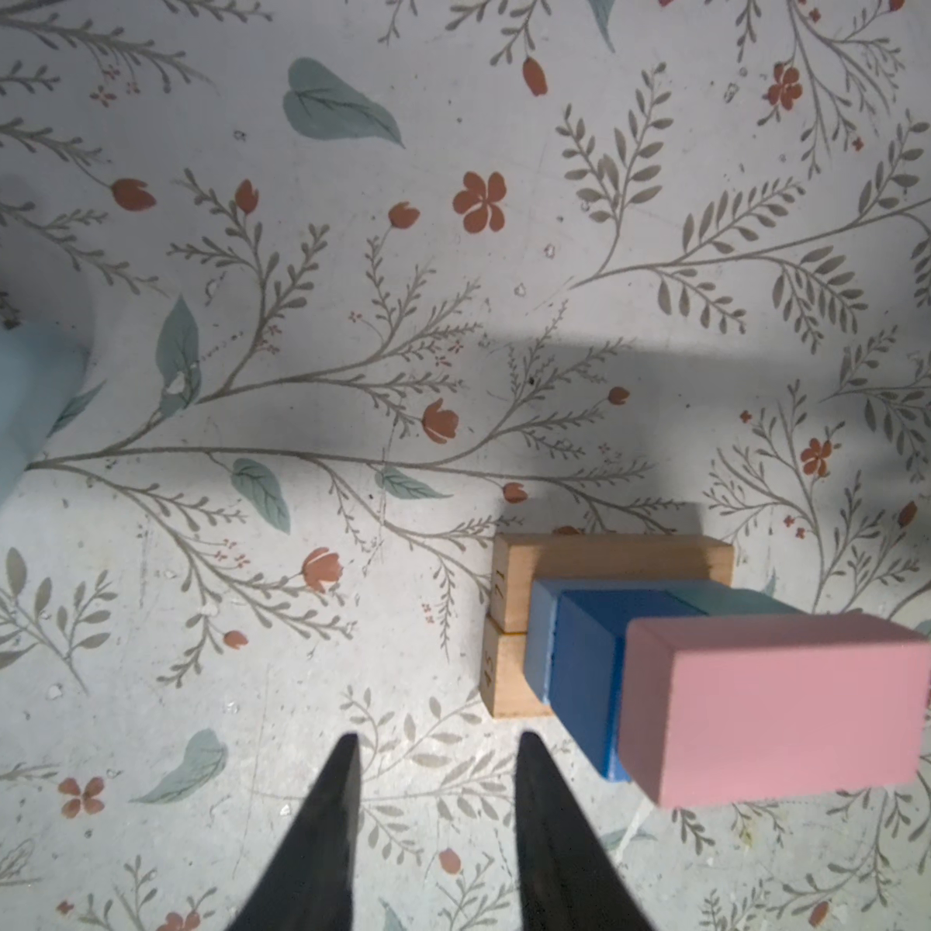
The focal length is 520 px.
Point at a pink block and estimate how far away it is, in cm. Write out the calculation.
Pixel: (770, 706)
Edges: (620, 713), (925, 706)
Size in the image = √((925 − 620)² + (713 − 706)²) = 305 px
Actual size ≈ 6.3 cm
Distance from the camera = focal length × actual size / size in the image = 520 × 6.3 / 305 = 10.7 cm
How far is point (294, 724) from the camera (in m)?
0.157
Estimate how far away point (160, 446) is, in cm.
14.1
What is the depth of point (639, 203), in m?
0.161
